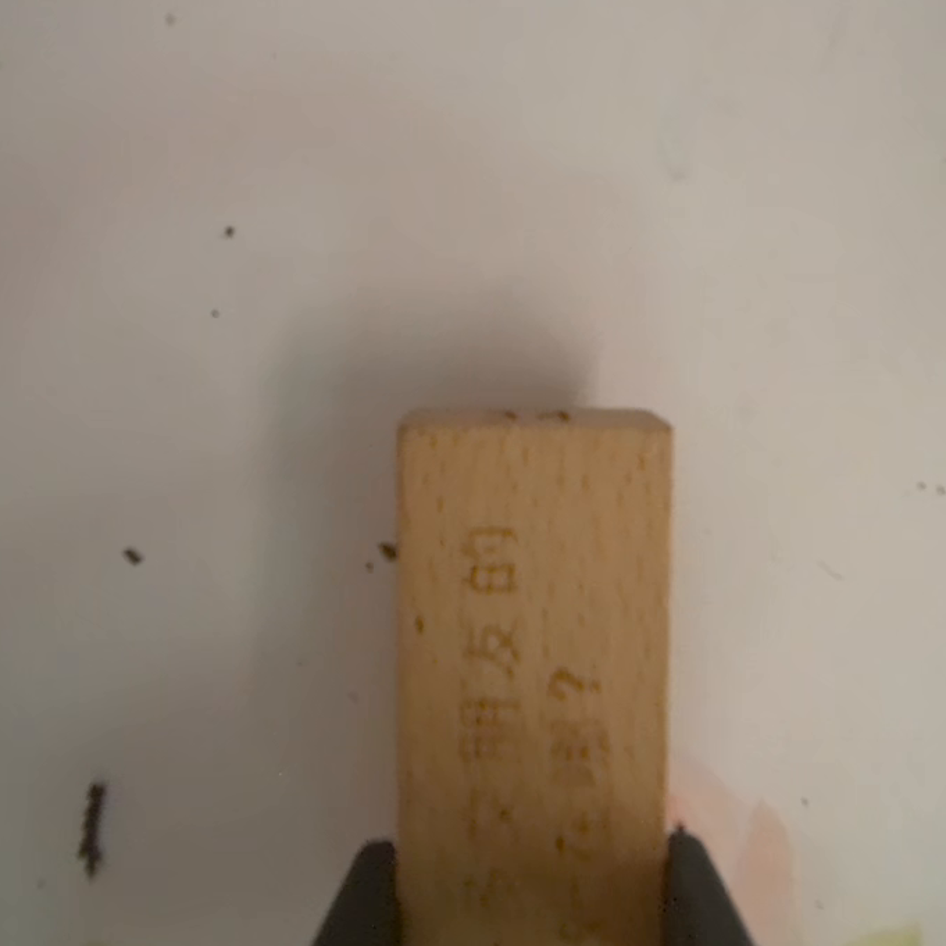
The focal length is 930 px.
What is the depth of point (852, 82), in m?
0.105
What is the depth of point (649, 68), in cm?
10.3
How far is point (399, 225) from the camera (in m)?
0.102
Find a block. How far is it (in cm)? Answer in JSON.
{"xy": [535, 496], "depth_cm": 8.1}
